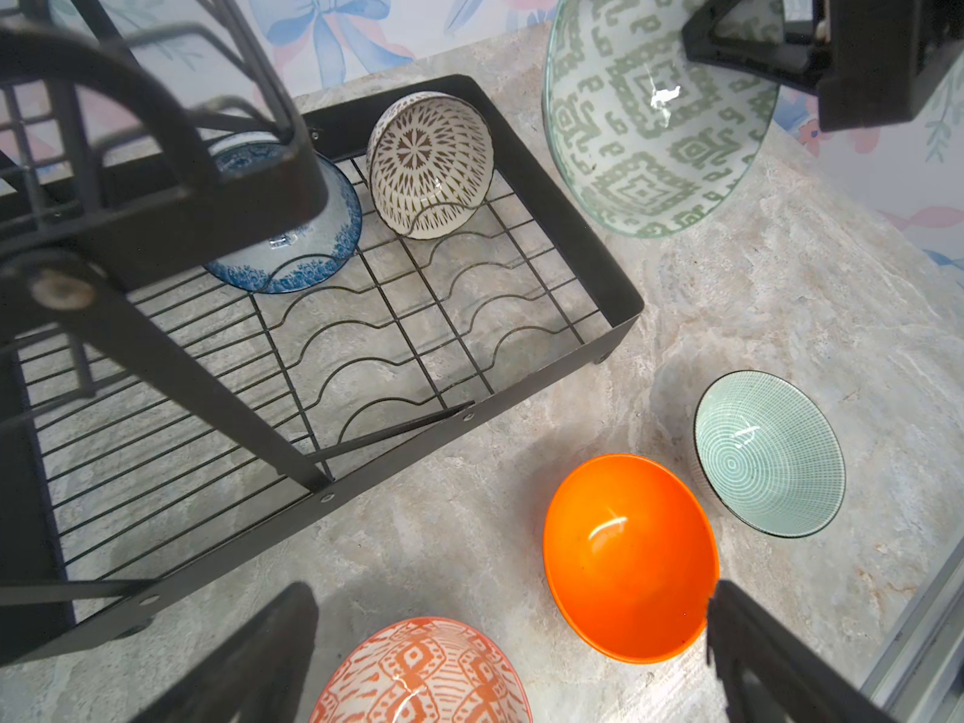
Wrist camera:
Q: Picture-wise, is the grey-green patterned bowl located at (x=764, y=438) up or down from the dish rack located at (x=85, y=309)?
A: Down.
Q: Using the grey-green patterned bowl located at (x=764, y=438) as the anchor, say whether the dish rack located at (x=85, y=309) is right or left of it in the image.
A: Left.
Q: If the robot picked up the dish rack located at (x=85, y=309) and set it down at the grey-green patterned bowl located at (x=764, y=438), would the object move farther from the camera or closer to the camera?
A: Farther.
